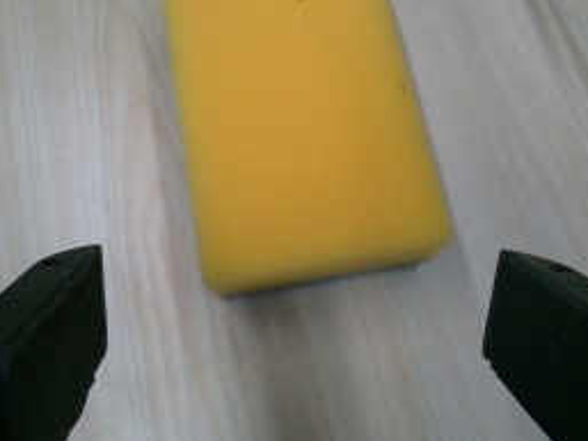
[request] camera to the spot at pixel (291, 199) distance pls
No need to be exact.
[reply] 6 inches
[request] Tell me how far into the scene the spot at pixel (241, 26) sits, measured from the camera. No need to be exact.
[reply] 6 inches
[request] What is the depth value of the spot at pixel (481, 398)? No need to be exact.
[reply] 6 inches
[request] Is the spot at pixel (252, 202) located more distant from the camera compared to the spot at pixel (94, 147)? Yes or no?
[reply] no
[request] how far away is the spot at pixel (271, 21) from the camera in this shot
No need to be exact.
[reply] 6 inches
